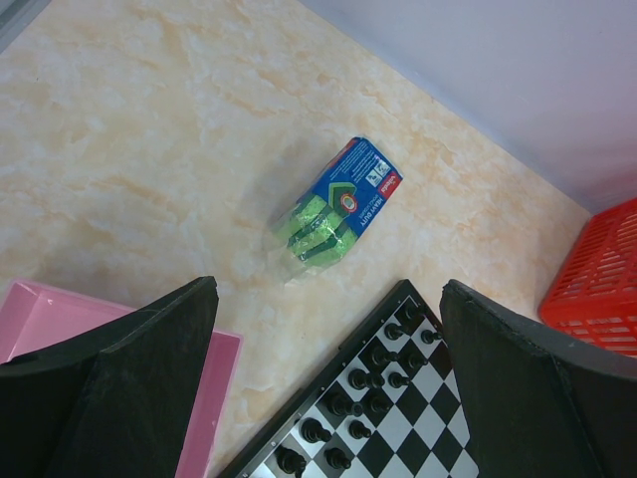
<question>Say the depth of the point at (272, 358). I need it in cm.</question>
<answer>Depth: 36.3 centimetres.</answer>
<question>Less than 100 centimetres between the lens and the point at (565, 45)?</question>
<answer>yes</answer>
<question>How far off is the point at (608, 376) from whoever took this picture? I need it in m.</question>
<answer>I'd estimate 0.061 metres.</answer>
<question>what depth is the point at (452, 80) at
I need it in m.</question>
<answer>Around 0.548 metres.</answer>
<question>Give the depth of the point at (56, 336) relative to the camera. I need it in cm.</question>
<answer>Looks like 28.9 centimetres.</answer>
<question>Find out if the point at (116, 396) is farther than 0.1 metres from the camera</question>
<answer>no</answer>
